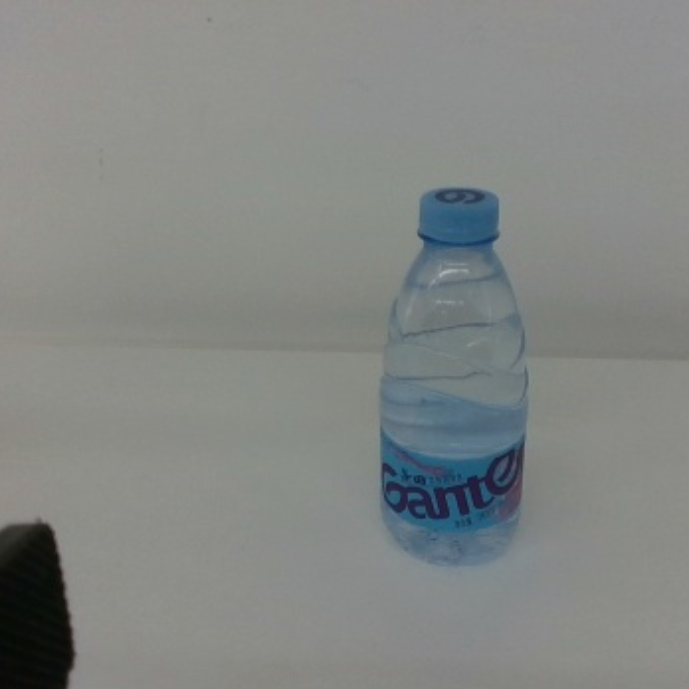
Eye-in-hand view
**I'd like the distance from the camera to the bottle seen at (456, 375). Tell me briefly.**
34.8cm or so.

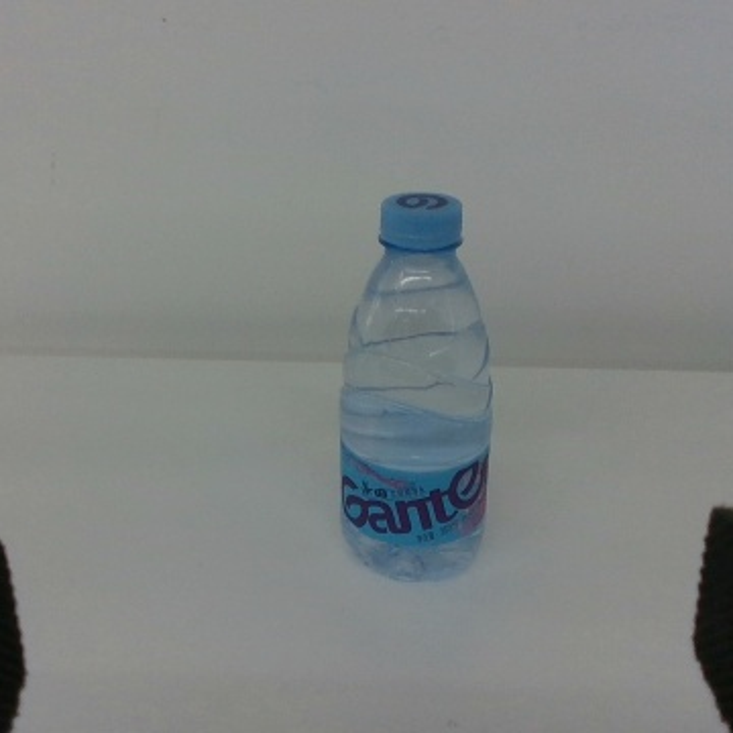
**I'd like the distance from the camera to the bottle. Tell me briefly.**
34.8cm or so.

